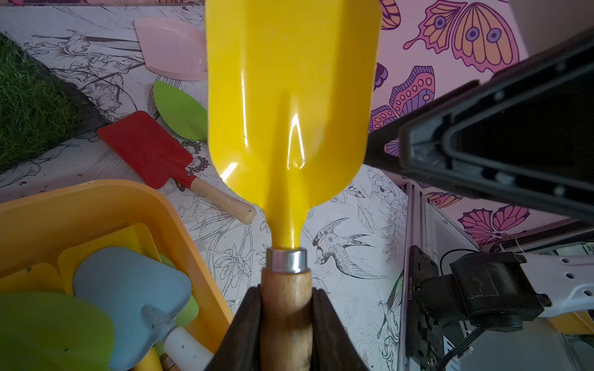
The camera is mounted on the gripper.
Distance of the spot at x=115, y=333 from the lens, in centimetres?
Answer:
16.0
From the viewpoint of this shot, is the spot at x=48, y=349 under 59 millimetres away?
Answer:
no
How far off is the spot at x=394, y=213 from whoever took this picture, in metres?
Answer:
0.476
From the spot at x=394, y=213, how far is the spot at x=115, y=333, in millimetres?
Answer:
493
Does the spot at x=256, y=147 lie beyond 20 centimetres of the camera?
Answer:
no
